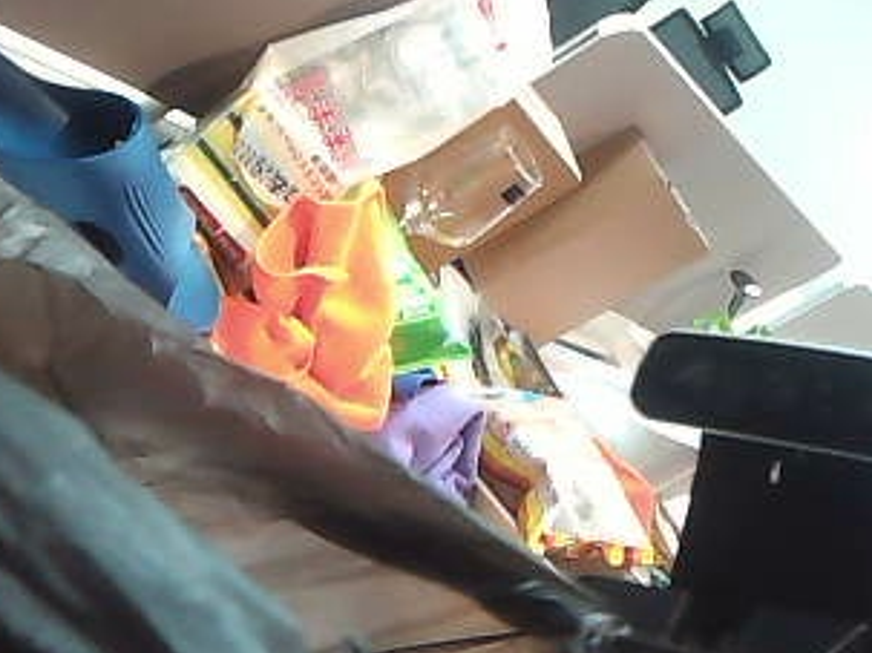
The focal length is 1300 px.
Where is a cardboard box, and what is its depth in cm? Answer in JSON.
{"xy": [611, 237], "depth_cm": 141.1}
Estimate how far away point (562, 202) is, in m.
1.400
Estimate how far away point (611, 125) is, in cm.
137.8
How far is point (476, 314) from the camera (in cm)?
135.1
